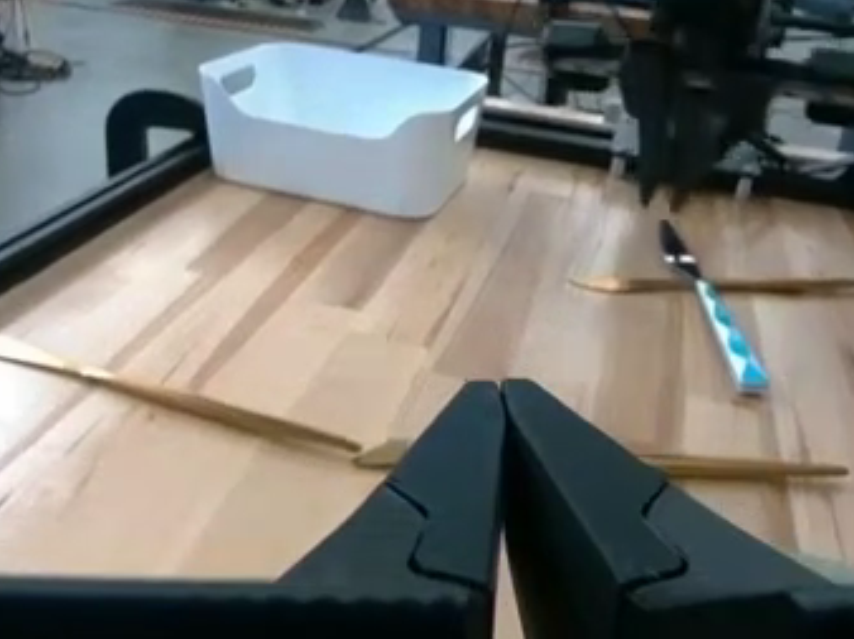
Where does the knife near (x=749, y=380) sit, left or right, with respect to the gripper?
=> Right.
How far past the fingertips, in the pointing direction, is the knife near (x=749, y=380) (centimeters)? No need to be exact. Don't use digits.
=> Twenty-nine centimetres.
